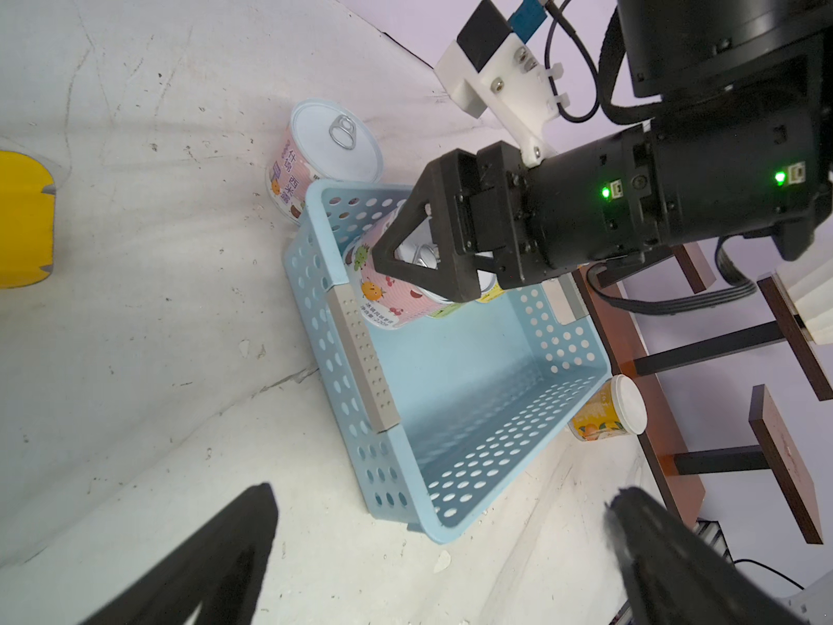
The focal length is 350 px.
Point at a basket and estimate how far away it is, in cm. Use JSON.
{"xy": [454, 394], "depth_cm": 33.6}
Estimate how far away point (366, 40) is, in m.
0.45
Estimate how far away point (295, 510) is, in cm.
21.8
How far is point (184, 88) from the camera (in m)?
0.27
